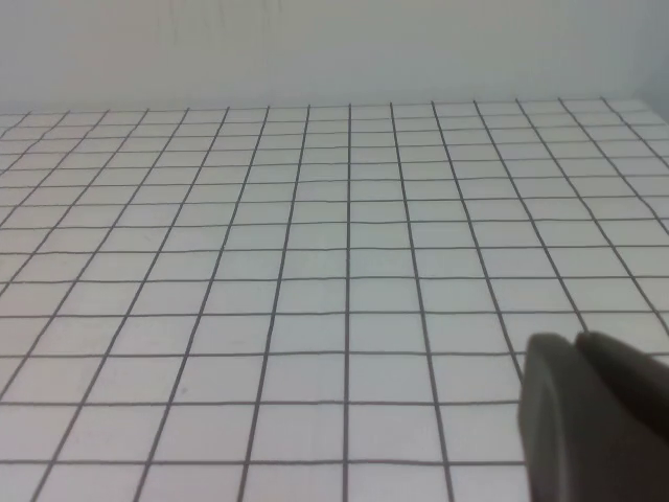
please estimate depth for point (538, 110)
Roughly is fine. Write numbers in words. seventy-one centimetres
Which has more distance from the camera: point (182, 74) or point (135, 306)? point (182, 74)
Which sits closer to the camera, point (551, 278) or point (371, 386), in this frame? point (371, 386)
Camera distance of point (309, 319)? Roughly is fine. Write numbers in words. forty-one centimetres
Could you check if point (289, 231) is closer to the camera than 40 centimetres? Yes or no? no
